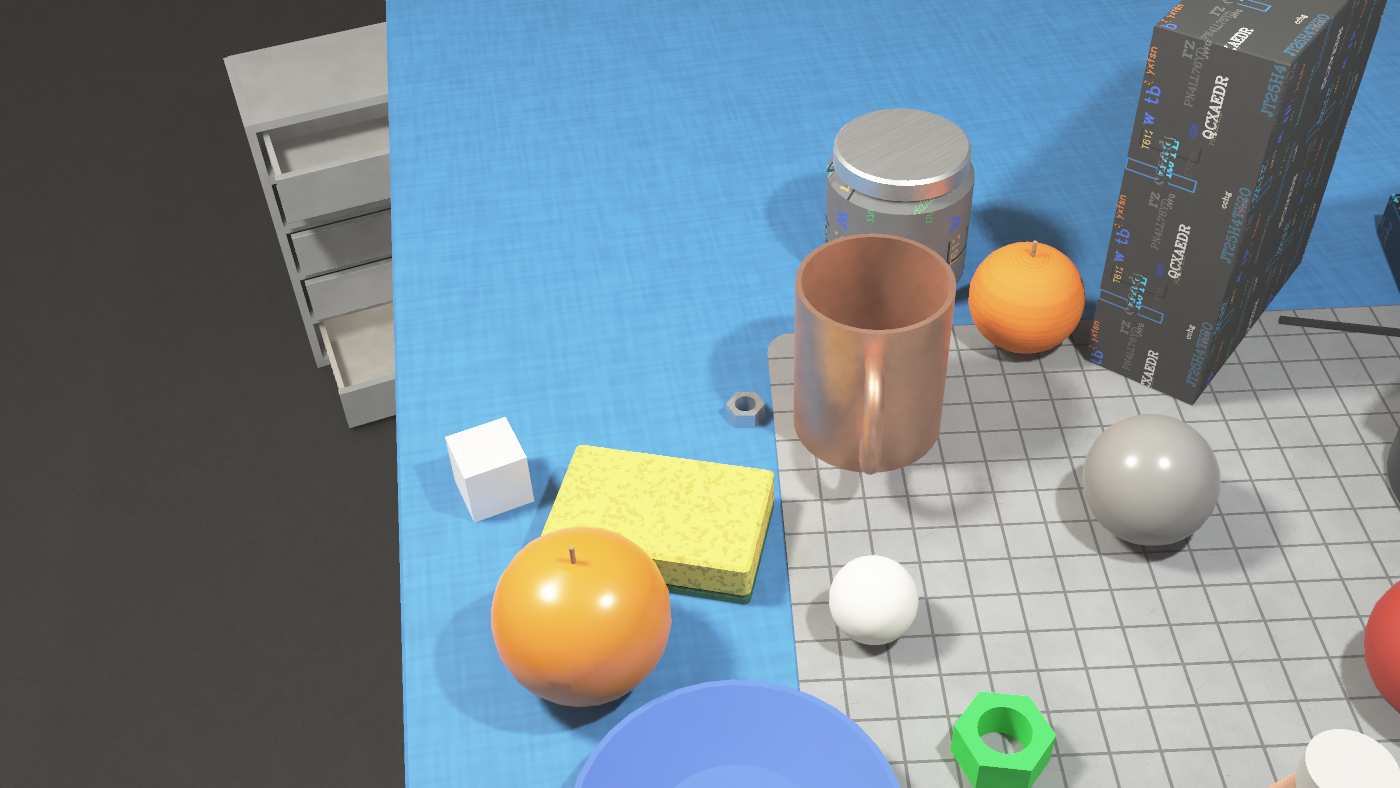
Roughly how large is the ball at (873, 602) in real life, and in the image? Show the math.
Actual size: about 4.2 cm
Edge pixels: (873, 555), (873, 644)
Apparent size = 644 - 555 = 89 px
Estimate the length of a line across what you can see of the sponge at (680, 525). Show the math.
Actual size: about 11.1 cm
Edge pixels: (553, 506), (765, 538)
Apparent size = sqrt((765 - 553)^2 + (538 - 506)^2) = 214 px
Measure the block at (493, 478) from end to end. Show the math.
Actual size: about 4.8 cm
Edge pixels: (476, 427), (505, 511)
Apparent size = sqrt((505 - 476)^2 + (511 - 427)^2) = 89 px
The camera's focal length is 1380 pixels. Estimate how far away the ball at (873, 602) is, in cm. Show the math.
Depth = focal length * actual size / apparent size = 1380 * 4.2 / 89 = 65.1 cm
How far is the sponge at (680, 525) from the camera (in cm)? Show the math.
Depth = focal length * actual size / apparent size = 1380 * 11.1 / 214 = 71.6 cm
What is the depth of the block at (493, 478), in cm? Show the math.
Depth = focal length * actual size / apparent size = 1380 * 4.8 / 89 = 74.4 cm
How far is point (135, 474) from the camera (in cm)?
198.0
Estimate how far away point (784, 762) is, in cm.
62.1
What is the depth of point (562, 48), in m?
1.113
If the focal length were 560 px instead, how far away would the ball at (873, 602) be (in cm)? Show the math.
Depth = focal length * actual size / apparent size = 560 * 4.2 / 89 = 26.4 cm
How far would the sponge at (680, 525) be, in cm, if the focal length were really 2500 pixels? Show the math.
Depth = focal length * actual size / apparent size = 2500 * 11.1 / 214 = 129.7 cm
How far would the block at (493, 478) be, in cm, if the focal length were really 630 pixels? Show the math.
Depth = focal length * actual size / apparent size = 630 * 4.8 / 89 = 34.0 cm
